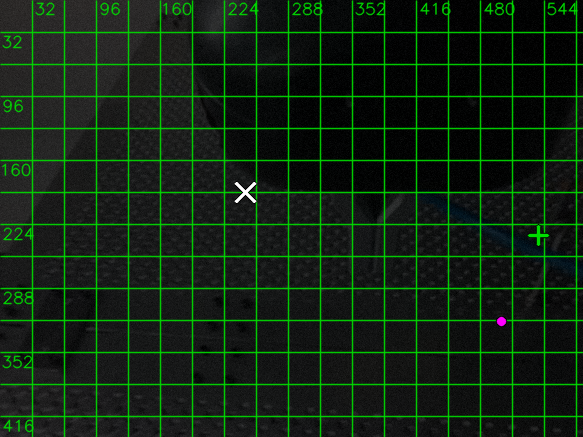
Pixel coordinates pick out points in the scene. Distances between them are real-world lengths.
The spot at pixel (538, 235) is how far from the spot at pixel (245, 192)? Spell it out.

Thirty-seven centimetres

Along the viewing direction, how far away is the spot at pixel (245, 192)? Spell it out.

Seventy-two centimetres

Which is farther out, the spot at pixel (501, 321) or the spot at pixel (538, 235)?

The spot at pixel (538, 235)

